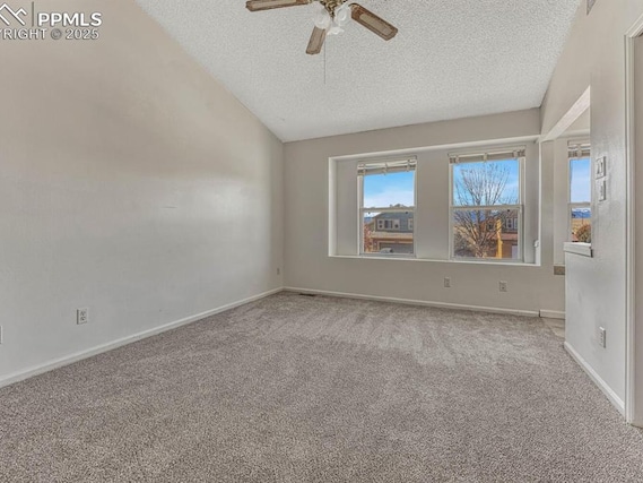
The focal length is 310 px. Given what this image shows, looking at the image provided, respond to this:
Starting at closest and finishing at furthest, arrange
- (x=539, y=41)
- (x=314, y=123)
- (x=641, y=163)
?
(x=641, y=163), (x=539, y=41), (x=314, y=123)

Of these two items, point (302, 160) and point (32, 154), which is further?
point (302, 160)

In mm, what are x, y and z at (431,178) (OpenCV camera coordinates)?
(1539, -889, 4277)

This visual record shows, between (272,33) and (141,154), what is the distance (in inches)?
68.2

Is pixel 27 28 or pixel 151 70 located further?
pixel 151 70

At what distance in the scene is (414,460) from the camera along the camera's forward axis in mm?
1360

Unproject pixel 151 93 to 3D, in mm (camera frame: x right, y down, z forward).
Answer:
(-1670, -1460, 3013)

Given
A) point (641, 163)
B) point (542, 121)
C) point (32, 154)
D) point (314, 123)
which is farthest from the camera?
point (314, 123)

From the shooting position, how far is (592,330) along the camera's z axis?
213cm

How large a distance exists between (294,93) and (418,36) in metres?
1.59

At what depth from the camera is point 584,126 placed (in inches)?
131

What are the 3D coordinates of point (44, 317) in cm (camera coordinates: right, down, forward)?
(-204, 56, 226)

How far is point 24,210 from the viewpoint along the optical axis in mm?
2141

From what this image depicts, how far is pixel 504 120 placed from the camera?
12.3ft

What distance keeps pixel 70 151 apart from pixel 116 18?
51.7 inches

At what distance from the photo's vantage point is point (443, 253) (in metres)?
4.25

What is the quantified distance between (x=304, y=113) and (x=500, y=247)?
3191 mm

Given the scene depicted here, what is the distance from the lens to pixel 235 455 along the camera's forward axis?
4.59 feet

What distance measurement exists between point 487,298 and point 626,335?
2.28m

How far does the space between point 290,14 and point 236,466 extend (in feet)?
11.0

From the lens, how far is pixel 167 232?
3.19 m

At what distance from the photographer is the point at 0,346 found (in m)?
2.04

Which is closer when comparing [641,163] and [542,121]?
[641,163]
